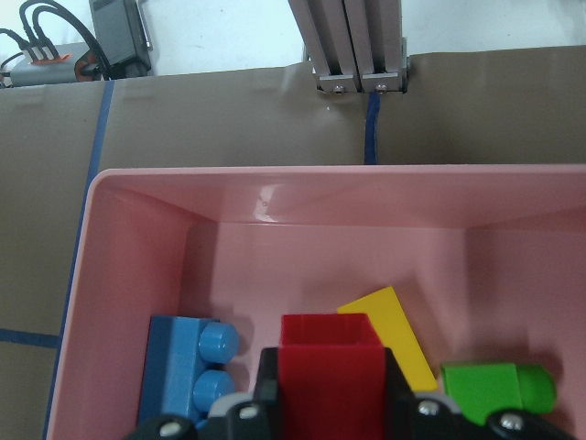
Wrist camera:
Prompt: what depth is the spot at pixel x=161, y=40 at
Report lengths in centimeters.
Response: 47.8

Prompt: The spot at pixel x=286, y=394 and the spot at pixel x=206, y=130: which of them is farther from the lens?
Response: spot at pixel x=206, y=130

Prompt: At what distance from the camera does the spot at pixel x=121, y=241 appear? Report lengths in centimeters.
Response: 27.4

Prompt: Estimate the depth separation of the spot at pixel x=484, y=41 relative to the spot at pixel x=310, y=400. Report lengths in centimeters.
Response: 24.3

Prompt: How far back from the lens is the spot at pixel x=138, y=205? Report lengths in centimeters.
Response: 28.8

